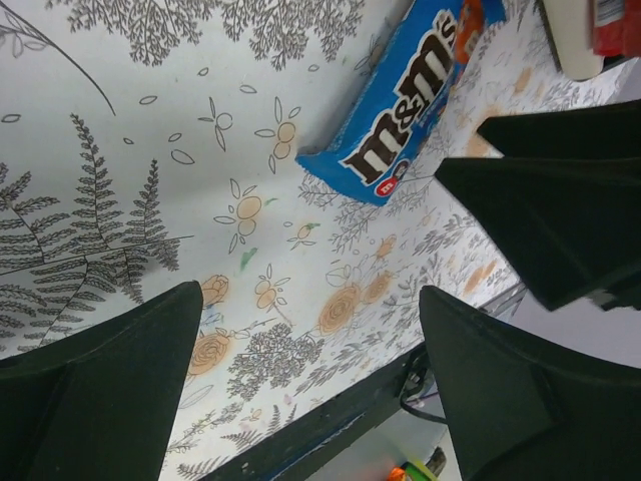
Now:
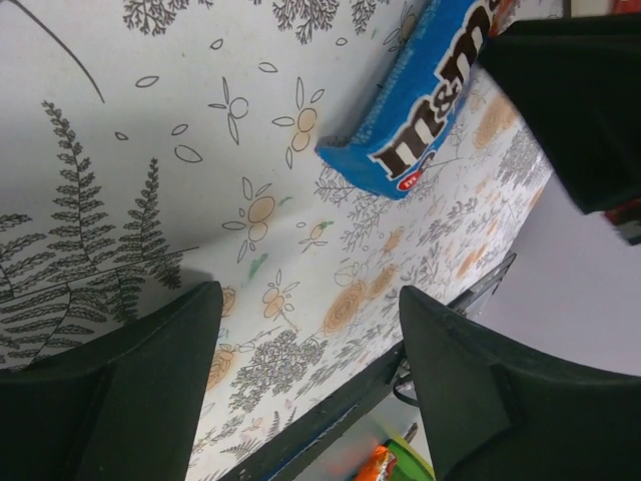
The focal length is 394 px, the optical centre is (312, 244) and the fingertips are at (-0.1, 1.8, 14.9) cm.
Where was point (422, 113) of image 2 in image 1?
[385, 124]
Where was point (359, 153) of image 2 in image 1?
[330, 159]
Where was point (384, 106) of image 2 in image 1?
[351, 119]
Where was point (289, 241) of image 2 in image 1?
[278, 238]
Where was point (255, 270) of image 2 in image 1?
[246, 262]
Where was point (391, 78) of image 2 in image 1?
[360, 97]
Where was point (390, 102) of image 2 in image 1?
[356, 116]
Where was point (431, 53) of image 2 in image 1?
[390, 74]
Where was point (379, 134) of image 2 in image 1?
[347, 143]
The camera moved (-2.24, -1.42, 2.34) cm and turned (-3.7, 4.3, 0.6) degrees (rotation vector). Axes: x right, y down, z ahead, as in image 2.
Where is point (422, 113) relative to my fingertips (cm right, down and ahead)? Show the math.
Same point in image 1: (385, 124)
Lens distortion: small
With the camera's turn undone = (385, 124) rotated by (3.7, -4.3, -0.6) degrees = (355, 96)
Disparity in x = 355 − 422 = -67 px
Pixels from centre = 355 − 312 = 43 px
Depth = (focal length × move right − pixels from centre × move ahead) / disparity = (394 × (-2.24) − 43 × 2.34) / (-67) = (-882.56 − 100.62) / (-67) = -983.18 / (-67) = 14.7 cm
Right of the camera = (x − centre x) × depth / focal length = (422 − 312) × 14.7 / 394 = 4.1 cm
Down from the camera = (y − centre y) × depth / focal length = (113 − 244) × 14.7 / 394 = -4.9 cm
Offset = (right, down, depth) − fingertips = (4.1, -4.9, 14.7) − (-0.1, 1.8, 14.9) = (4.2, -6.7, -0.2) cm
Between the fingers? no
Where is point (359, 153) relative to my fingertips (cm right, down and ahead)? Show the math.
Same point in image 1: (330, 159)
Lens distortion: small
With the camera's turn undone = (330, 159) rotated by (3.7, -4.3, -0.6) degrees = (299, 132)
Disparity in x = 299 − 359 = -60 px
Pixels from centre = 299 − 312 = -13 px
Depth = (focal length × move right − pixels from centre × move ahead) / disparity = (394 × (-2.24) − (-13) × 2.34) / (-60) = (-882.56 − (-30.42)) / (-60) = -852.14 / (-60) = 14.2 cm
Right of the camera = (x − centre x) × depth / focal length = (359 − 312) × 14.2 / 394 = 1.7 cm
Down from the camera = (y − centre y) × depth / focal length = (153 − 244) × 14.2 / 394 = -3.3 cm
Offset = (right, down, depth) − fingertips = (1.7, -3.3, 14.2) − (-0.1, 1.8, 14.9) = (1.8, -5.1, -0.7) cm
Between the fingers? no
